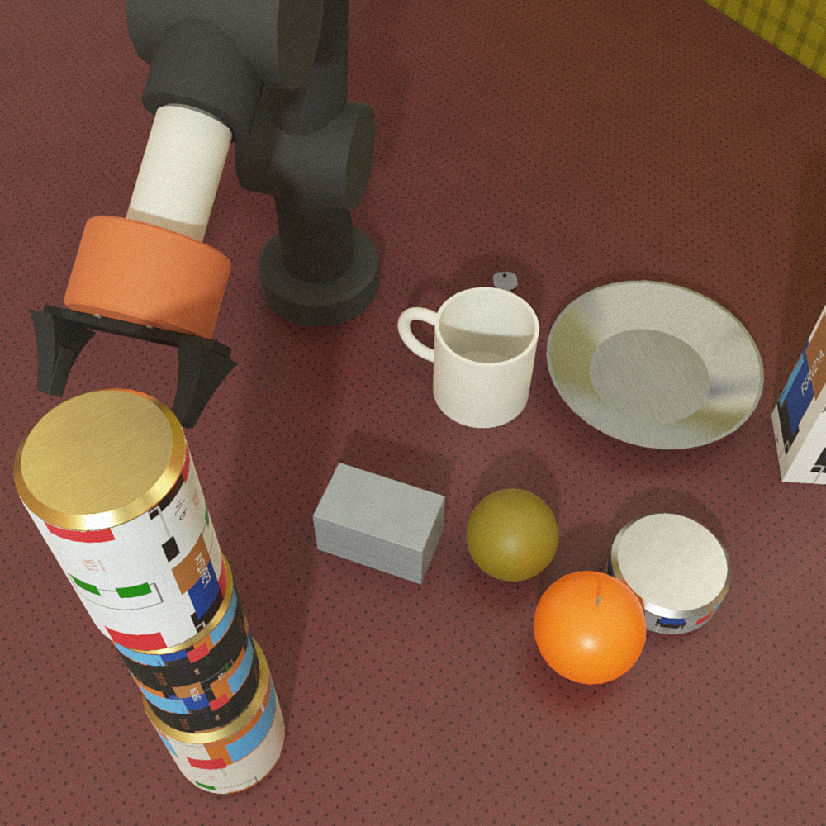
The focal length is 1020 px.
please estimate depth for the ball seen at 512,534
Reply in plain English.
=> 705 millimeters.
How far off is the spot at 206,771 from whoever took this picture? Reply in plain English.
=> Close to 621 millimeters.
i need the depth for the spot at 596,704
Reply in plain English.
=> I'd say 699 millimeters.
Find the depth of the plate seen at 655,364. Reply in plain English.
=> Estimated at 868 millimeters.
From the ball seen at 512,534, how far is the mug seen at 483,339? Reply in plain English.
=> My estimate is 216 millimeters.
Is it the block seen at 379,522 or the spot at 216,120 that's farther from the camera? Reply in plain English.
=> I'd go with the block seen at 379,522.
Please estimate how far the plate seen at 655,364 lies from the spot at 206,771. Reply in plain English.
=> About 488 millimeters apart.
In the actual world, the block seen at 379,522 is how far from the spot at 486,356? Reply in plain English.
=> That's roughly 213 millimeters.
